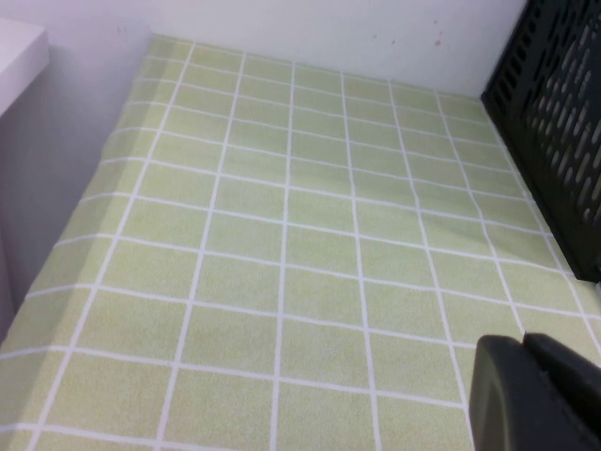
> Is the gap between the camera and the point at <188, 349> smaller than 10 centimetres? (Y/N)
N.
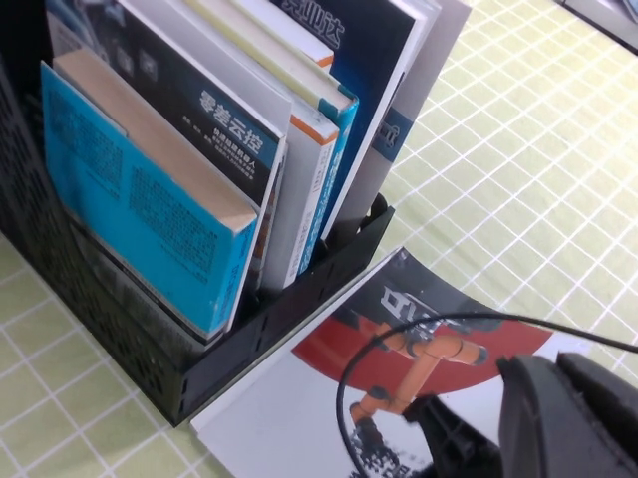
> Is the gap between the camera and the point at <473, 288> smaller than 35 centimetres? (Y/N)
N.
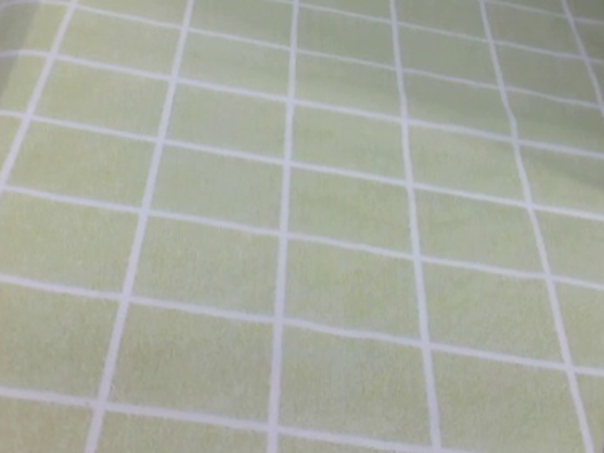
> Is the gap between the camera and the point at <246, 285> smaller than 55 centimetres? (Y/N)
Y.
